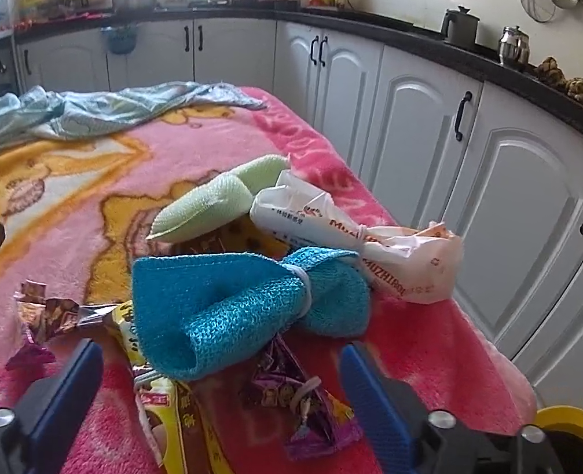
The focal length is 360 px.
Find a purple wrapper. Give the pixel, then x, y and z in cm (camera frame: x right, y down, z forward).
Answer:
(303, 403), at (0.9, 8.7, 17.3)

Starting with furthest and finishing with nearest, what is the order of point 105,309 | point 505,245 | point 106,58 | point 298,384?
point 106,58
point 505,245
point 105,309
point 298,384

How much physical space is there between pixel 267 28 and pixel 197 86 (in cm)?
112.3

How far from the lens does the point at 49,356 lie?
6.88 inches

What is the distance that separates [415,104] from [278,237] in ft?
2.75

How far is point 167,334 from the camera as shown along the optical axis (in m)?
0.17

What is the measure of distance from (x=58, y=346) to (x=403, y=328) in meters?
0.25

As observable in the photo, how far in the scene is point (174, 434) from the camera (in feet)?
0.48

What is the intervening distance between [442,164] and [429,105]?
0.536ft

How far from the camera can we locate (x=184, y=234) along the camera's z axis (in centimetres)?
25.4

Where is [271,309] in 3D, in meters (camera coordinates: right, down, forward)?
(-0.010, 0.036, 0.173)

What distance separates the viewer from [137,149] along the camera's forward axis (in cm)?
44.2

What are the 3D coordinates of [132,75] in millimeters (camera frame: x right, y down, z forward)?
(-709, -775, 1420)

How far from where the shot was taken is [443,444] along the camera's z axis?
0.220ft

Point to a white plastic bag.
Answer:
(370,237)

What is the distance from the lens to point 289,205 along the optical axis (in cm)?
26.5

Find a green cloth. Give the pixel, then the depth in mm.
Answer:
[207, 212], 244 mm

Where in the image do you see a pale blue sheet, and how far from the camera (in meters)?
(63, 113), 0.479 meters

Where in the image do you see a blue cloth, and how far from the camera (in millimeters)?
(237, 307), 164 millimeters

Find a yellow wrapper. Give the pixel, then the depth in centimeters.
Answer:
(187, 442), 14.5 centimeters

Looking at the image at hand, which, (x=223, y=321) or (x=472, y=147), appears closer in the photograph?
(x=223, y=321)

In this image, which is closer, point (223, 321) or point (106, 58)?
point (223, 321)

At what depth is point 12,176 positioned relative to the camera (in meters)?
0.36
